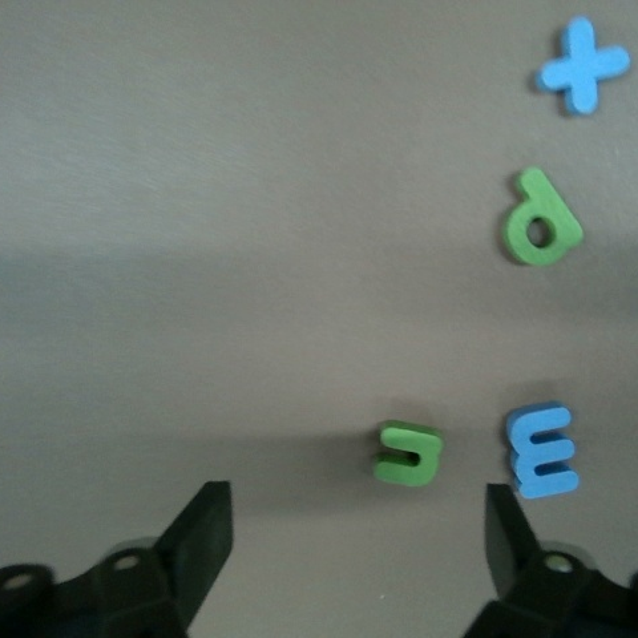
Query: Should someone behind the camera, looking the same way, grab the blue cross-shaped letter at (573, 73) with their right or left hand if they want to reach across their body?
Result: left
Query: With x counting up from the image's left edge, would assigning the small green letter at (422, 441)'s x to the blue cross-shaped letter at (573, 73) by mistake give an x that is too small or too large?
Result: too small
